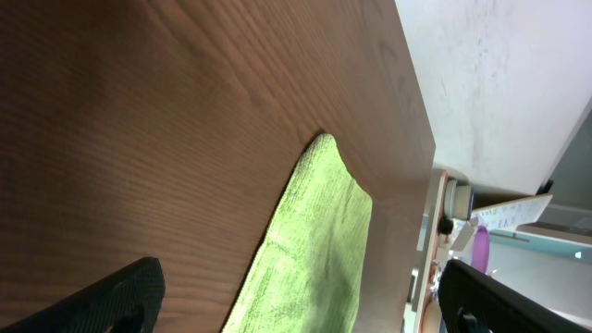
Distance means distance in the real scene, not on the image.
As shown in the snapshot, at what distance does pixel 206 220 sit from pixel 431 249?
4.099 feet

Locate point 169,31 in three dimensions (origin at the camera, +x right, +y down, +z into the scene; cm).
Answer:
(-8.2, -8.7, 19.0)

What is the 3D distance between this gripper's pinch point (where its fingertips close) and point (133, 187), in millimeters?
136

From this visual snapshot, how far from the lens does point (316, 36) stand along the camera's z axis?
33.6 cm

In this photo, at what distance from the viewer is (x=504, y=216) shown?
1.631 meters

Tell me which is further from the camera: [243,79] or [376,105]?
[376,105]

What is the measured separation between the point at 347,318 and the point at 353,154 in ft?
0.939

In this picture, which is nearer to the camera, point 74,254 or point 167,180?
point 74,254

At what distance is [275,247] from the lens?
315 millimetres

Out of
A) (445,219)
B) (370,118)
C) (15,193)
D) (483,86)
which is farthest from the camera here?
(445,219)

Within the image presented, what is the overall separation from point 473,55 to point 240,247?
67.5 cm

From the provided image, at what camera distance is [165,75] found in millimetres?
192

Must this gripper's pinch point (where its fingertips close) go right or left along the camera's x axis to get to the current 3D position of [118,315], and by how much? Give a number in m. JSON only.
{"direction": "left", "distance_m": 0.044}

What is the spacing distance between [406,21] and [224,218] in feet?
1.883

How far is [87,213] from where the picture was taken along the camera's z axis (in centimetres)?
16.4

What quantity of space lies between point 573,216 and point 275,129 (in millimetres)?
3372

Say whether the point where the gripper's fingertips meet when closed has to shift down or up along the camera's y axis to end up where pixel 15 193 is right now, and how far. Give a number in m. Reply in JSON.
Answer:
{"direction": "up", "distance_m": 0.022}

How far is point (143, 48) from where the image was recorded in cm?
17.8

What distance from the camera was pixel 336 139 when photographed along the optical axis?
0.406 metres

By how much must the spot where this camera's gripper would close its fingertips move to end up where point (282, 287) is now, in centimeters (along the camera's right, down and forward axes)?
(-1.7, 10.0, 24.0)

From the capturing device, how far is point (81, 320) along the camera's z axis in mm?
62

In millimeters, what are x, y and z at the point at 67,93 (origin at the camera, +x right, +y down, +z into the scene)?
(-116, -37, 150)

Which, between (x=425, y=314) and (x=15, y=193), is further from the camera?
(x=425, y=314)

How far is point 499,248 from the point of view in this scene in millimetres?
3004

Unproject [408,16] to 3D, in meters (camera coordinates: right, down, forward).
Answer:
(0.220, -0.303, 0.597)

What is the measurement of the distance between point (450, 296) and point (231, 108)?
7.99 inches

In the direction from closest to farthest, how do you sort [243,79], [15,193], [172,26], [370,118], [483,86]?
[15,193], [172,26], [243,79], [370,118], [483,86]
